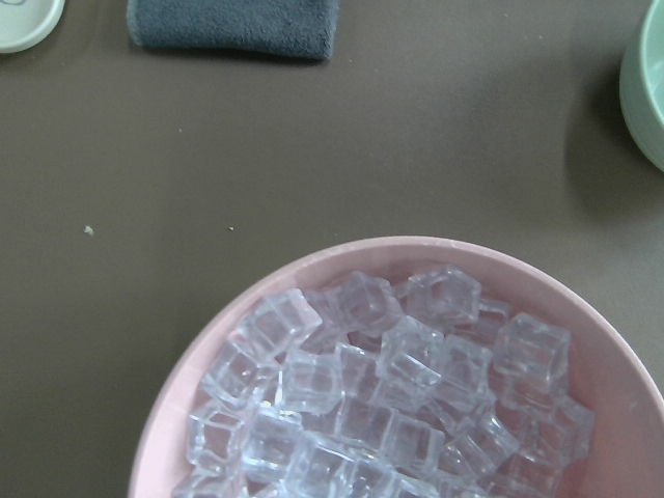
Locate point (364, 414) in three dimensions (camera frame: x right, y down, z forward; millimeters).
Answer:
(14, 76, 220)

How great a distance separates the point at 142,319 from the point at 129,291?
0.018 m

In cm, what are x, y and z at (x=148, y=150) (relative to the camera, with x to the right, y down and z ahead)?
(-11.2, -5.9, 29.1)

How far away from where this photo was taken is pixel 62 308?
0.921 ft

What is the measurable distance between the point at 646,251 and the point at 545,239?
0.059 meters

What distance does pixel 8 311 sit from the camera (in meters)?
0.281

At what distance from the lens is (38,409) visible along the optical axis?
27.4 cm

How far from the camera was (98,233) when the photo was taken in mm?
286

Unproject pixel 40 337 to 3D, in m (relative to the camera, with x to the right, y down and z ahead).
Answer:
(-0.170, 0.053, 0.279)

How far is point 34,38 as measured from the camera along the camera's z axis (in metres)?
0.290

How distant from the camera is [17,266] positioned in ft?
0.933

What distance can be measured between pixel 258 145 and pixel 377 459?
185 mm

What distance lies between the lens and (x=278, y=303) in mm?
198

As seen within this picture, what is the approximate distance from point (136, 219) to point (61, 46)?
4.84 inches

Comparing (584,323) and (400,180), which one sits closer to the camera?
(584,323)

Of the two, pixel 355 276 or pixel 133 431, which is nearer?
pixel 355 276

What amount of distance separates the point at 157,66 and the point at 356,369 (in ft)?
0.725

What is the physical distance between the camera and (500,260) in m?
0.183

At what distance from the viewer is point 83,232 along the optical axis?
0.938 feet

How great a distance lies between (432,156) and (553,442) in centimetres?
16.4

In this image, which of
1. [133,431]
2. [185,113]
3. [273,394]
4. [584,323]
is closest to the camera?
[584,323]

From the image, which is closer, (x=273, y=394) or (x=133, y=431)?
(x=273, y=394)

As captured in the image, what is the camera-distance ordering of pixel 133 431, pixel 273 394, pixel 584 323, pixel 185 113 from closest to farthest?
pixel 584 323 → pixel 273 394 → pixel 133 431 → pixel 185 113
